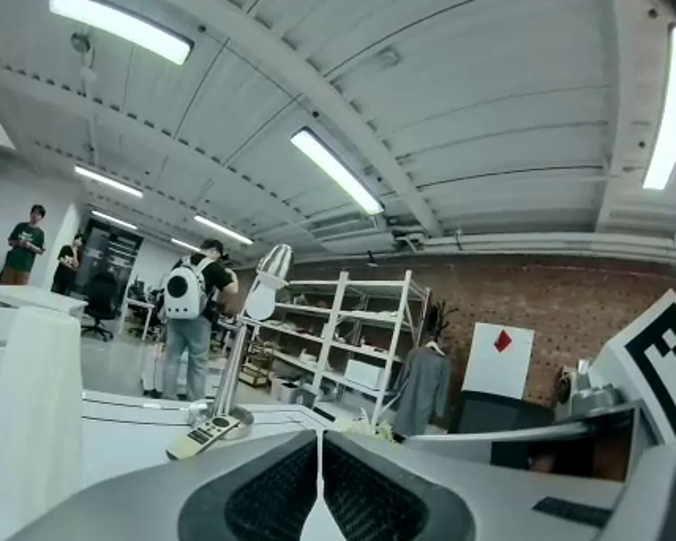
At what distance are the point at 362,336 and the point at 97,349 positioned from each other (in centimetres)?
382.1

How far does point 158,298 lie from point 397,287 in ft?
15.061

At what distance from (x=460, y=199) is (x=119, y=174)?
5.382 meters

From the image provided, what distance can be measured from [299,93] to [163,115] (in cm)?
163.5

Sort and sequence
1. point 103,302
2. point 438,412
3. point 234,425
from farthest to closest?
point 103,302
point 438,412
point 234,425

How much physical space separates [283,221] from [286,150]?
1850 millimetres

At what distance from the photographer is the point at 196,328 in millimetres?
1800

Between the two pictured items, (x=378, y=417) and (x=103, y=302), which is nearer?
(x=378, y=417)

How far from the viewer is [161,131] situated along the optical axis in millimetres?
2349

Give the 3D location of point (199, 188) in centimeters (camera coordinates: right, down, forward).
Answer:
(-225.1, -143.9, 358.0)

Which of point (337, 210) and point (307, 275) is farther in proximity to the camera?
point (307, 275)

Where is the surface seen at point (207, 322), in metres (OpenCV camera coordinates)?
(-1.151, 0.437, 1.884)

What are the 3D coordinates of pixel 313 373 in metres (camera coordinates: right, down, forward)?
(-0.351, 1.516, 3.284)

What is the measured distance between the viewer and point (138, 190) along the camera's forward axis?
3.073m

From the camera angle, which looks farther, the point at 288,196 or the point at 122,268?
the point at 122,268

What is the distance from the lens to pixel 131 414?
31.1 centimetres

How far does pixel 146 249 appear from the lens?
443.9cm

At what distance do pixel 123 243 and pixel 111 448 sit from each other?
6.214 m

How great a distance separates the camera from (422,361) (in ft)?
7.379

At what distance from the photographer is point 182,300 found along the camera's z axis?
1.606 meters

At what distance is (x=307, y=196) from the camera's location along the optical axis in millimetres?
3373

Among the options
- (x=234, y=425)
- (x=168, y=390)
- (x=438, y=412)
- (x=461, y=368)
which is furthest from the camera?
(x=461, y=368)

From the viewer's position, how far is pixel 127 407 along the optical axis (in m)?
0.322
